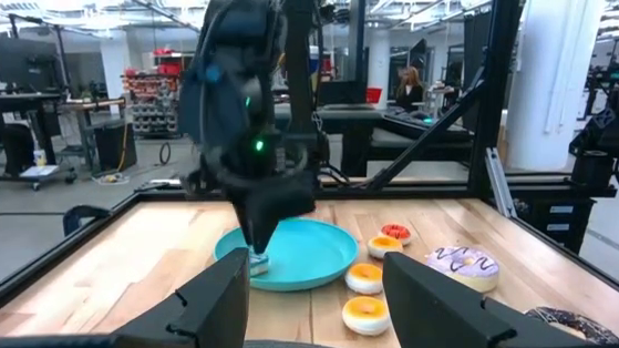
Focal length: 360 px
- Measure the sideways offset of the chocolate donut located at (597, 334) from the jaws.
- To be in line with the chocolate donut located at (597, 334), the fingertips should slide 25.1cm to the right.
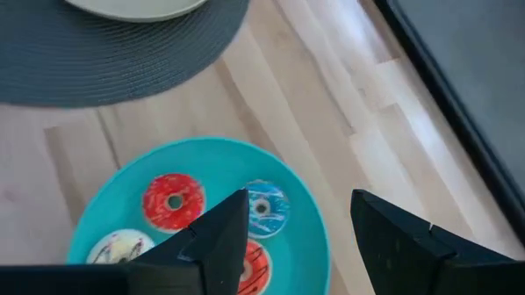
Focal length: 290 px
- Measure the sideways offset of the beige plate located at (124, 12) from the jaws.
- To be in line with the beige plate located at (124, 12), the fingertips should slide 16.0cm to the left.
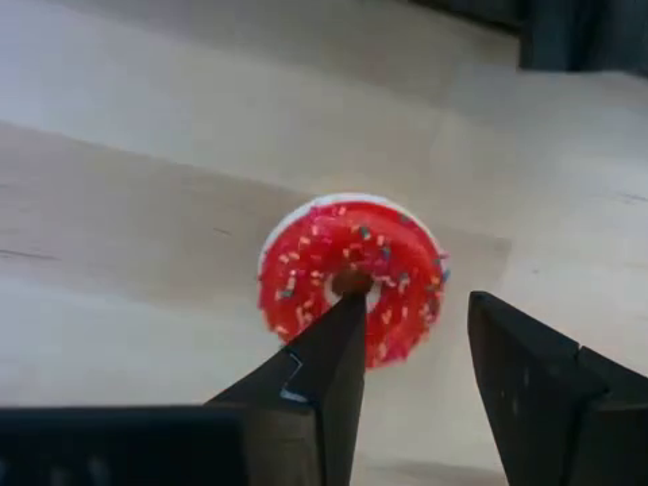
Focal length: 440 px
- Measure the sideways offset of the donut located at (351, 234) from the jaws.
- To be in line with the donut, the fingertips should slide 1.8cm to the left.
